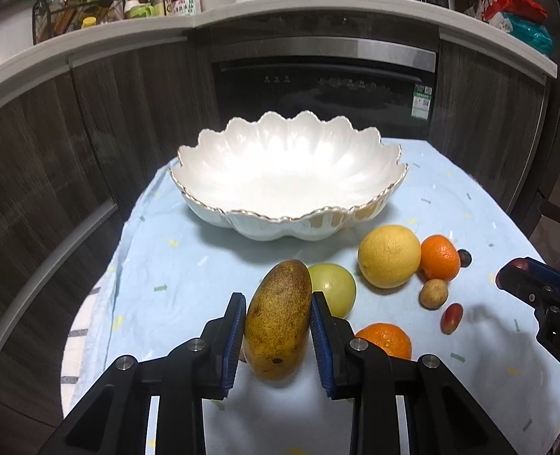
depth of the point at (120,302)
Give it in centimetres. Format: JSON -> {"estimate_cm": 19.1}
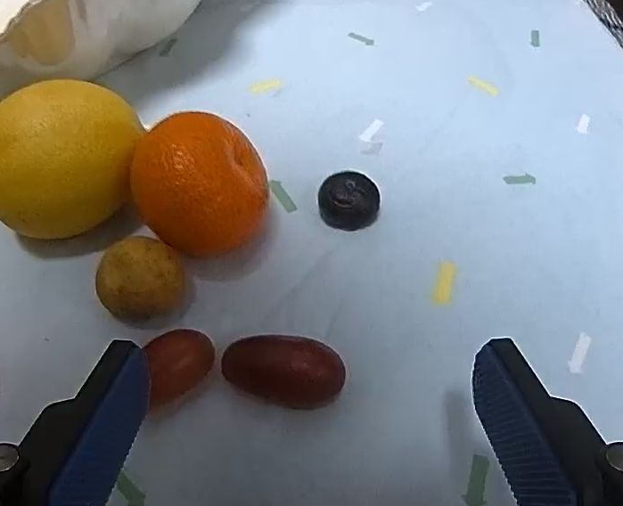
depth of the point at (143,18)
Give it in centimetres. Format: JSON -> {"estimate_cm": 20.0}
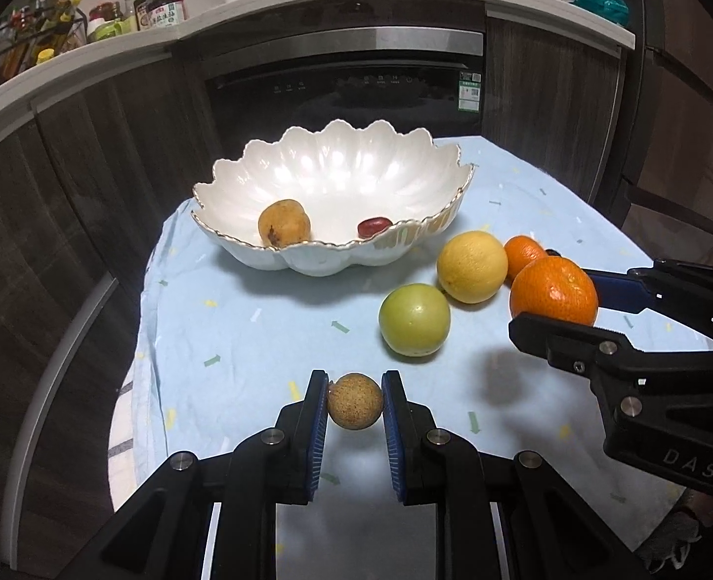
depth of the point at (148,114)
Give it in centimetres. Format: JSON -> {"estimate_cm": 41.2}
